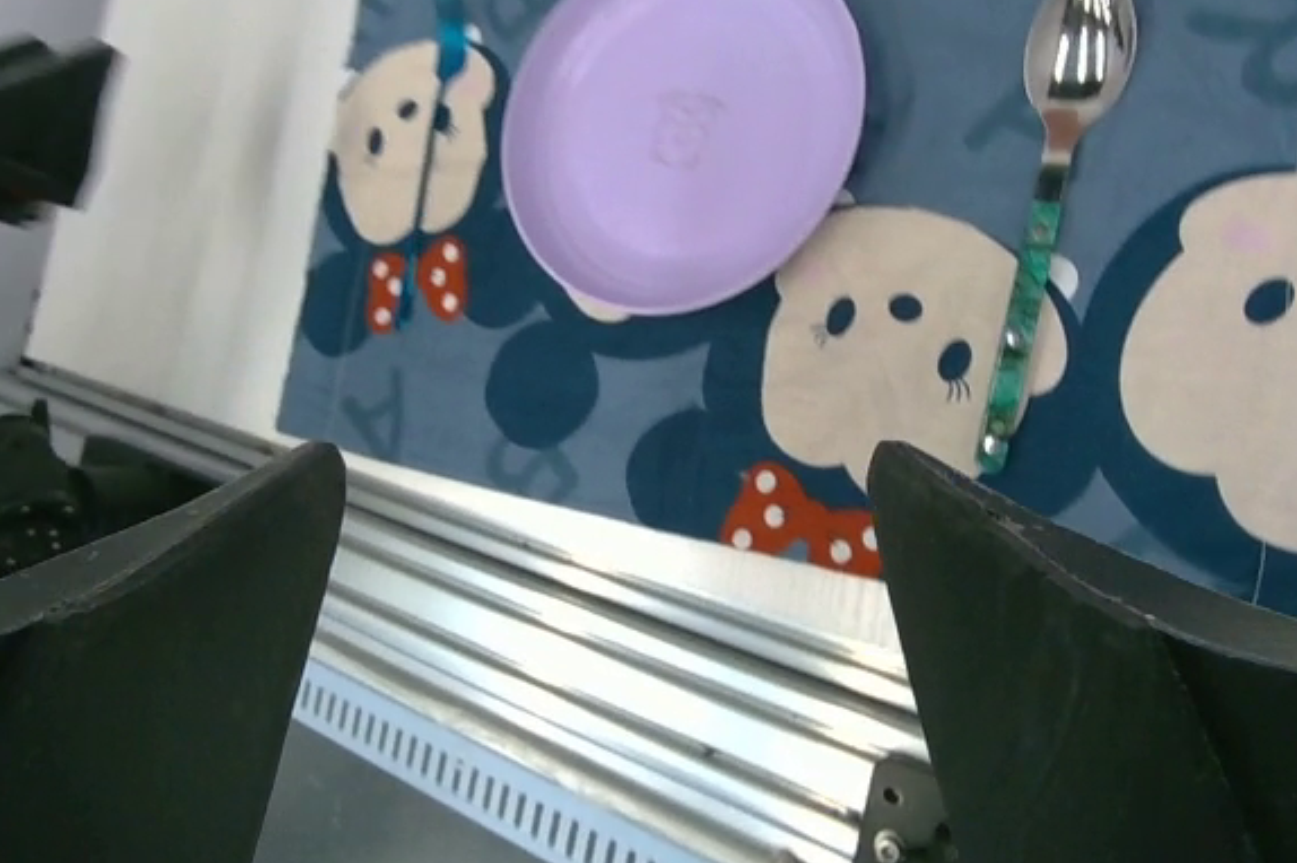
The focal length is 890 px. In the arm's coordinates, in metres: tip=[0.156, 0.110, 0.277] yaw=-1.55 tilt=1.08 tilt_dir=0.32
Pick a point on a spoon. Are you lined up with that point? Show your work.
Spoon: at (1051, 168)
Where the gripper would land, going straight down: (902, 451)
Gap right in the image ≈ 0.066 m
Gap up in the image ≈ 0.120 m
Image right, in the arm's axes = (cos(yaw), sin(yaw)) = (cos(-1.55), sin(-1.55)) = (0.021, -1.000)
Image up, in the arm's axes = (-sin(yaw), cos(yaw)) = (1.000, 0.021)
Move = gap right × image right + gap up × image up = 0.066 × (0.021, -1.000) + 0.120 × (1.000, 0.021) = (0.121, -0.063) m
New position = tip + move = (0.156, 0.110) + (0.121, -0.063) = (0.277, 0.047) m
Length of the move = √(0.121² + (-0.063)²) = 0.136 m
Lined up (within 0.02 m)? 0.136 ≥ 0.02, so no
